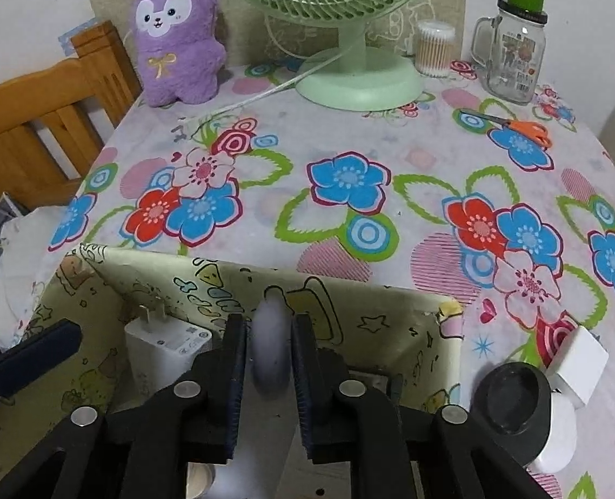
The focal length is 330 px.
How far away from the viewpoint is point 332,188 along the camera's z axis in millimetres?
293

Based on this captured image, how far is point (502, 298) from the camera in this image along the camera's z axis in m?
0.22

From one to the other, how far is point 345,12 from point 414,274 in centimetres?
24.3

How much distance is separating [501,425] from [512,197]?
0.21 meters

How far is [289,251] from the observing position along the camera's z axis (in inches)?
10.16

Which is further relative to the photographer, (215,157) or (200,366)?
(215,157)

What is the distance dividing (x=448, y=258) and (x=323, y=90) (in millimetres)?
253

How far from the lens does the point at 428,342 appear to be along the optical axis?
0.417 feet

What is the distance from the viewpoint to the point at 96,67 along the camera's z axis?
1.313 feet

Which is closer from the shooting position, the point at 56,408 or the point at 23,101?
the point at 56,408

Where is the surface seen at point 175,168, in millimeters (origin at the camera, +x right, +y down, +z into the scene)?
(-141, -88, 330)

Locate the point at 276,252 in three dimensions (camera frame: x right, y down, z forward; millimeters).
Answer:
(-24, 2, 258)

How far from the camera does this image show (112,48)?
38.4 cm

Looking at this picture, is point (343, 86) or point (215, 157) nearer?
point (215, 157)

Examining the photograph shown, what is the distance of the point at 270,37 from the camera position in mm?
437

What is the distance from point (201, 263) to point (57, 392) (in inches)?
4.54

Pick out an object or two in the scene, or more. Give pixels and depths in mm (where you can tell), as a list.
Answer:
- charger (167, 358): 149 mm
- wooden headboard (15, 136): 488 mm
- purple plush (178, 39): 342 mm
- white cube plug (580, 358)
- glass jar (515, 50)

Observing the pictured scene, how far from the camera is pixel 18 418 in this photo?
0.10 metres
